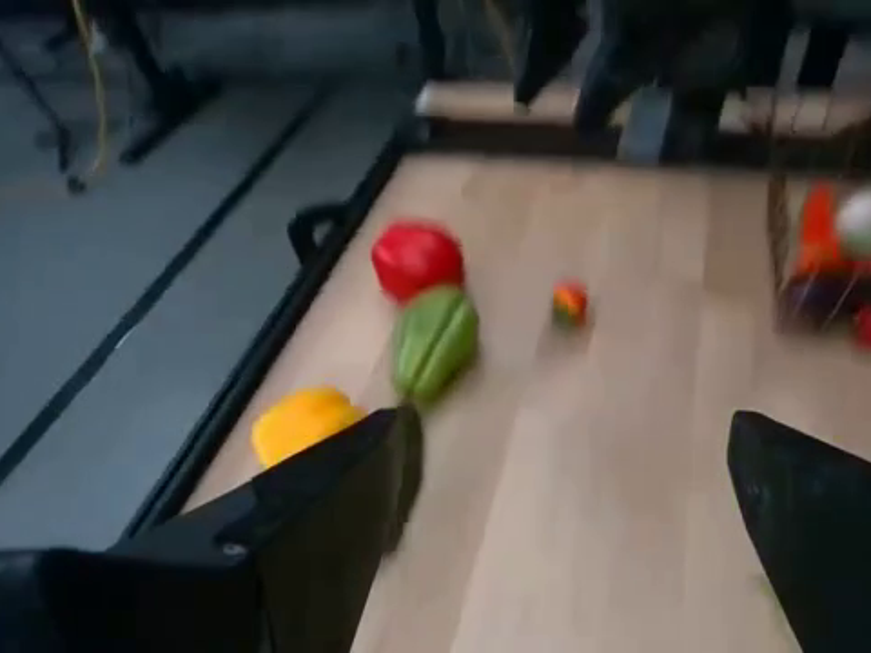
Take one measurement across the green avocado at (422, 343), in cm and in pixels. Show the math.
True size ≈ 6.9 cm
Edges: (394, 343), (476, 343)
Size in the image = 476 − 394 = 82 px
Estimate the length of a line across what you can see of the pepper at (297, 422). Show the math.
True size ≈ 7.4 cm
Edges: (252, 445), (347, 397)
Size in the image = √((347 − 252)² + (445 − 397)²) = 106 px
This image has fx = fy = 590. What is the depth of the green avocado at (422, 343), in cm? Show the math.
Depth = focal length × true size / size in the image = 590 × 6.9 / 82 = 49.6 cm
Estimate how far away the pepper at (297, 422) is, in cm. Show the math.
Depth = focal length × true size / size in the image = 590 × 7.4 / 106 = 41.2 cm
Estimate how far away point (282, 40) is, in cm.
329.5
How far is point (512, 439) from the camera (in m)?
0.48
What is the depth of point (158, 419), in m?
1.60
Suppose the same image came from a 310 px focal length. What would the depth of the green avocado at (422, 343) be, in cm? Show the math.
Depth = focal length × true size / size in the image = 310 × 6.9 / 82 = 26.1 cm
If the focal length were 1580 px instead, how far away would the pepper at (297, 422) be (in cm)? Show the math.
Depth = focal length × true size / size in the image = 1580 × 7.4 / 106 = 110.3 cm
